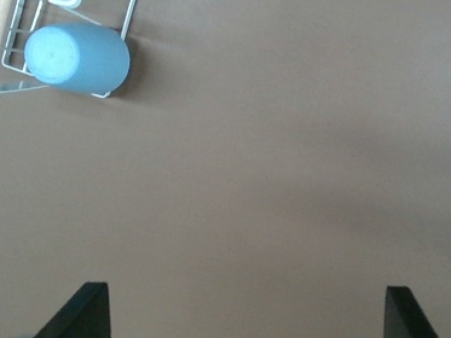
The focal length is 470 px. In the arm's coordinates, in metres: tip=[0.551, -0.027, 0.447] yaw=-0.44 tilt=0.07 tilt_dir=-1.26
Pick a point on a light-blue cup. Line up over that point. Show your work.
Light-blue cup: pixel (81, 57)
Going straight down, the gripper lands at: (252, 135)
Error right in the picture ≈ -0.156 m
Error up in the picture ≈ 0.099 m
Picture right, in the arm's axes = (cos(yaw), sin(yaw)) = (cos(-0.44), sin(-0.44)) = (0.905, -0.426)
Picture up, in the arm's axes = (-sin(yaw), cos(yaw)) = (0.426, 0.905)
Move = error right × picture right + error up × picture up = -0.156 × (0.905, -0.426) + 0.099 × (0.426, 0.905) = (-0.099, 0.156) m
New position = tip + move = (0.551, -0.027) + (-0.099, 0.156) = (0.452, 0.129) m
Length of the move = √((-0.099)² + 0.156²) = 0.185 m
Lined up before moving (within 0.02 m)? 0.185 ≥ 0.02, so no
